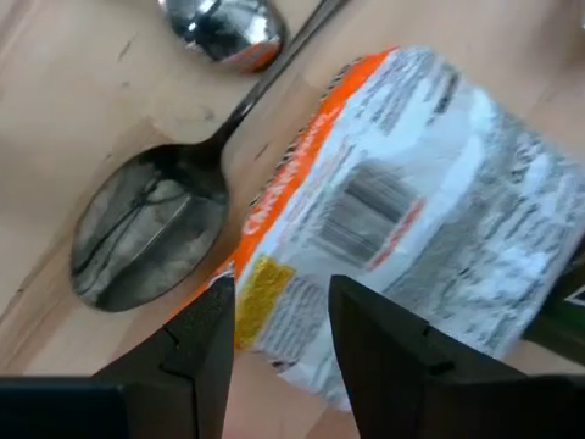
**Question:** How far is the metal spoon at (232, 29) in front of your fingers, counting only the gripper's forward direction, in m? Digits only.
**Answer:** 0.059

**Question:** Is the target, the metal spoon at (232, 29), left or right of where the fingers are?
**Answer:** left

